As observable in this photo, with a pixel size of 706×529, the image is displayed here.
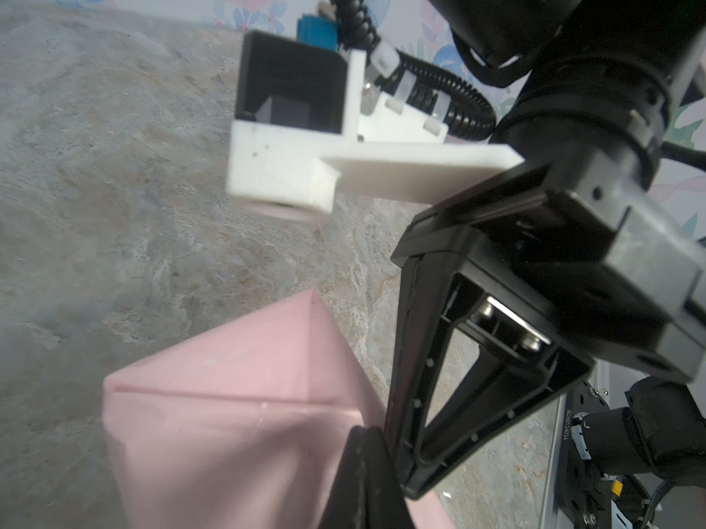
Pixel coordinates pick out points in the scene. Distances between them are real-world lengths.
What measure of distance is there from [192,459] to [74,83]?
373mm

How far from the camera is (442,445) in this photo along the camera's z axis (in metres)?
0.106

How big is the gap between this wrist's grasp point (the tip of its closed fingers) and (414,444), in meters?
0.021

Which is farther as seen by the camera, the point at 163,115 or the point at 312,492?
the point at 163,115

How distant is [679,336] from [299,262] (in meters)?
0.279

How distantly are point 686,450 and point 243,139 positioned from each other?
423 millimetres

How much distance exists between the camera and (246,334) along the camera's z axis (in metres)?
0.113

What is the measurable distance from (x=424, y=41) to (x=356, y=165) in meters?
0.645

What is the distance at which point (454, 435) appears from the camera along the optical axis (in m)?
0.106

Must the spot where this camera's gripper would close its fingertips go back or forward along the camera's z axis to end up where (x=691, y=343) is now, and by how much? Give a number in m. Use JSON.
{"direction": "back", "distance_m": 0.021}

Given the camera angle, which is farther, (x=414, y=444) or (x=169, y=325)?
(x=169, y=325)

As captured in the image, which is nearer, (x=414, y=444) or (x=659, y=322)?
(x=659, y=322)

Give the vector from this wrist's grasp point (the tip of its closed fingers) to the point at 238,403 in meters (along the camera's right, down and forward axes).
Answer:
(-0.042, -0.010, 0.006)

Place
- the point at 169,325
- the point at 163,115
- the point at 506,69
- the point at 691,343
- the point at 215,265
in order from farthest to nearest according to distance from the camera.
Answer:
the point at 163,115, the point at 215,265, the point at 169,325, the point at 506,69, the point at 691,343

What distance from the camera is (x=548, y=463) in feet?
1.064

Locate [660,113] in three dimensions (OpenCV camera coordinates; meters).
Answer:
(0.110, -0.051, 0.101)

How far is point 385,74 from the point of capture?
0.338ft

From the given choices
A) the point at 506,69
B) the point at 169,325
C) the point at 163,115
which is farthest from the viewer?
the point at 163,115

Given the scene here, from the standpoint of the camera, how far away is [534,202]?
0.240ft

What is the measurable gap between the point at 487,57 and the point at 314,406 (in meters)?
0.146

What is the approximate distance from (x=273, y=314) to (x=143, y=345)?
0.151m

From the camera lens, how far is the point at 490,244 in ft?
0.295

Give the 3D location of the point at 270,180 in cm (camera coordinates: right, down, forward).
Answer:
(-2.3, -2.3, 8.7)

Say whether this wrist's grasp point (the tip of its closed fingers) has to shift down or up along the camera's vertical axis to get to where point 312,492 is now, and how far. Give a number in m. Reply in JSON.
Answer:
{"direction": "down", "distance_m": 0.018}

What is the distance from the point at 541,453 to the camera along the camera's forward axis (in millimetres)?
327

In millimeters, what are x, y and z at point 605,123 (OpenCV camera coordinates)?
(82, -43, 93)

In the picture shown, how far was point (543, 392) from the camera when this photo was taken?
0.332 ft
